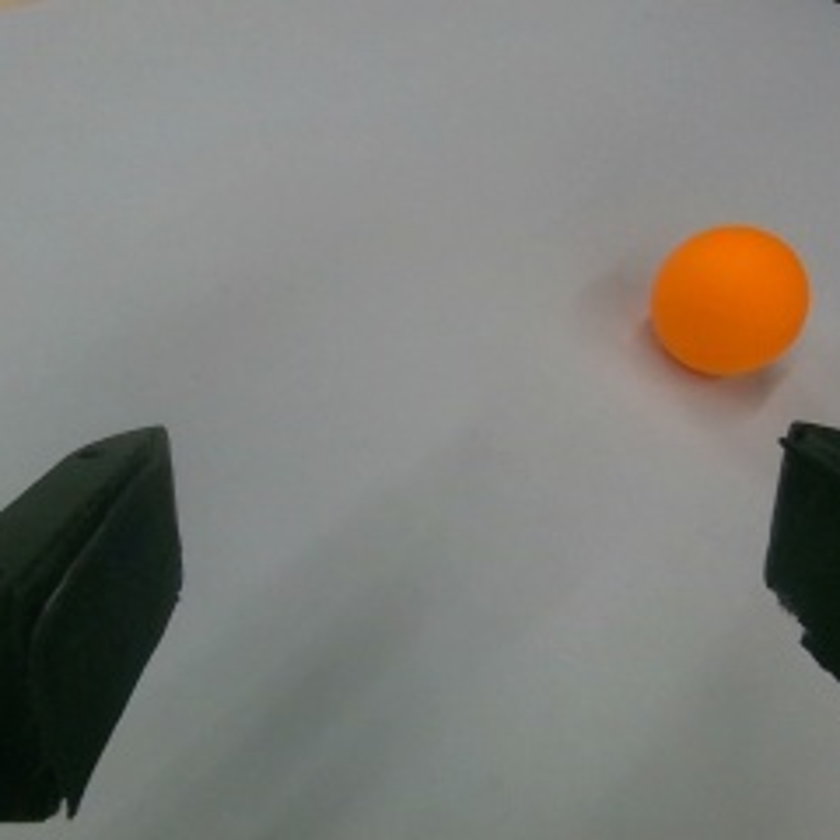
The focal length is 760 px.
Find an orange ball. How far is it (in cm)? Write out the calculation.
Position in the image: (729, 292)
Edges: (731, 229), (731, 372)
Size in the image = 372 - 229 = 143 px
Real size ≈ 3.7 cm
Depth = focal length * real size / size in the image = 760 * 3.7 / 143 = 19.7 cm
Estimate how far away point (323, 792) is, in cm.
13.9
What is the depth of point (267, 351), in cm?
19.8
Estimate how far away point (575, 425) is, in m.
0.20
